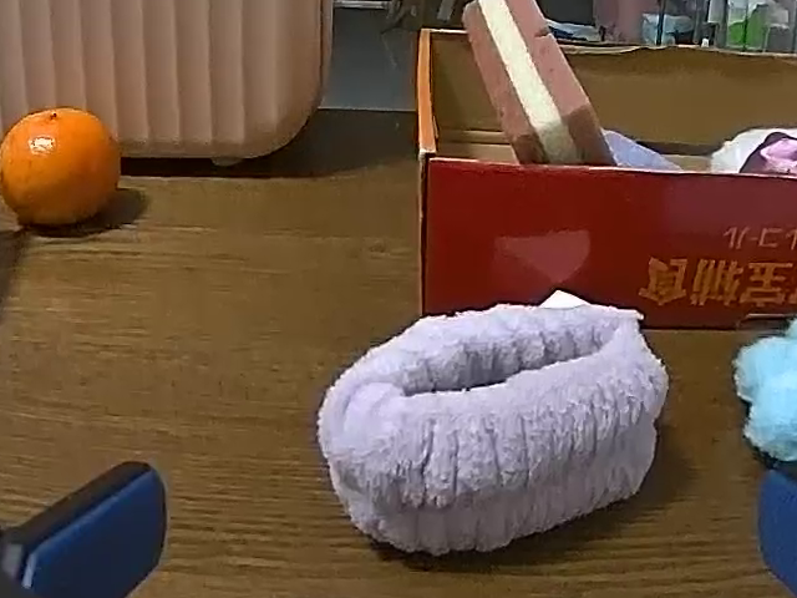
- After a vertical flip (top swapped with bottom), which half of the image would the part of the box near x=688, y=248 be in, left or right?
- right
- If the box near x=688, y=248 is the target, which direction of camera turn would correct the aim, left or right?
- right
